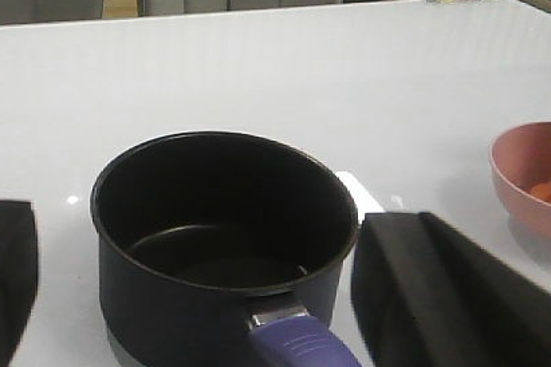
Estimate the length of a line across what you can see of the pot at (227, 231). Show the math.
Real span ≈ 14.7 cm
Edge pixels: (106, 321), (338, 280)
Span in pixels = √((338 − 106)² + (321 − 280)²) = 236 px
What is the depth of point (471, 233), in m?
0.54
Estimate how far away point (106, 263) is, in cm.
39.6
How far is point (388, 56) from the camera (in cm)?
87.8
